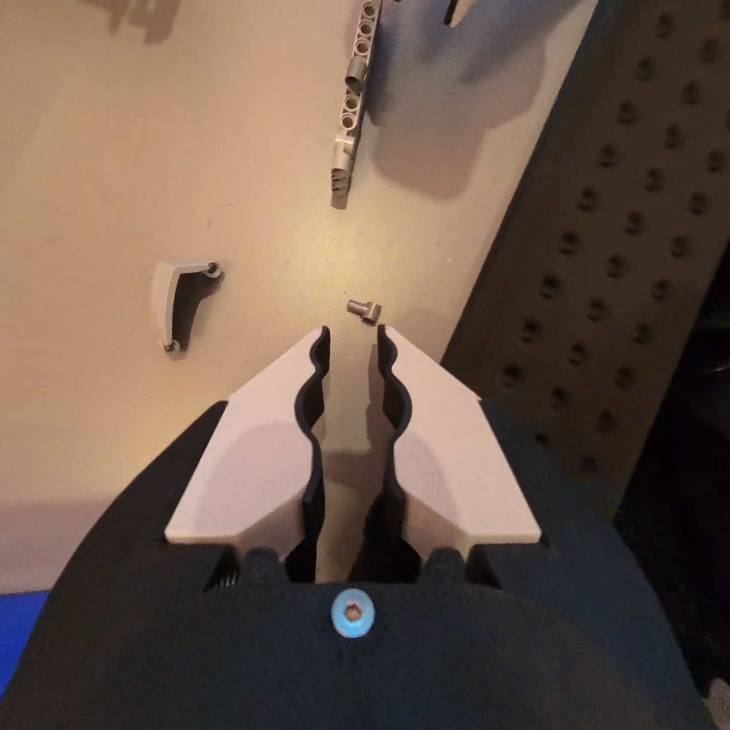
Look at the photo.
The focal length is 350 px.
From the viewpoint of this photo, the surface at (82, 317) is 16.2 centimeters away.
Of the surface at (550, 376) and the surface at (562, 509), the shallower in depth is the surface at (562, 509).
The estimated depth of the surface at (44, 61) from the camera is 16.0 centimeters.
